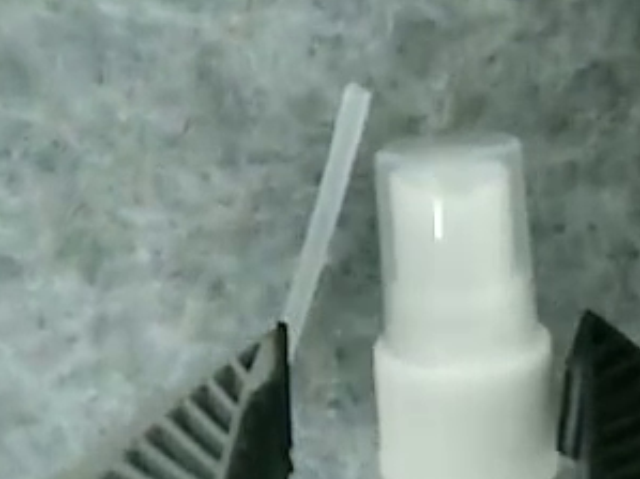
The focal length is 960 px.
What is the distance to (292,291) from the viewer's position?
0.130 m

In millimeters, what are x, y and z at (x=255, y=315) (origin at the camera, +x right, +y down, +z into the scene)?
(-9, 10, 131)

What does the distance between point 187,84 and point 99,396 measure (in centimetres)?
4.5

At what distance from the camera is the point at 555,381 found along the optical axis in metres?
0.126

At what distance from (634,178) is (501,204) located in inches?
0.79

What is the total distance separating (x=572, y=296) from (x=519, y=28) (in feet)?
0.119

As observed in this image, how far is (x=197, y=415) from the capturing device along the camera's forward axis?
110 millimetres

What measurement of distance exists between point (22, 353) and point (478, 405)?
0.205ft

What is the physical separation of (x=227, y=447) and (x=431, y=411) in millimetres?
26

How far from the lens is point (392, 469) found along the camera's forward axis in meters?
0.126

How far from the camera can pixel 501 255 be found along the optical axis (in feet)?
0.383

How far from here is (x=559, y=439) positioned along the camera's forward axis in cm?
12.4

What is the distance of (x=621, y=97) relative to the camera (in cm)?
12.1

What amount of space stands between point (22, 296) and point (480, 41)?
6.9 cm

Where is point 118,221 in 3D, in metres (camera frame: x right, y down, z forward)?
(-0.026, -0.002, 0.128)

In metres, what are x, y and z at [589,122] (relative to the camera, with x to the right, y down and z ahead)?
(0.034, -0.015, 0.121)

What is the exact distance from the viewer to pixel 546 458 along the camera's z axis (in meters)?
0.125

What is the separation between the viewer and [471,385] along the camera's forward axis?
11.5 centimetres
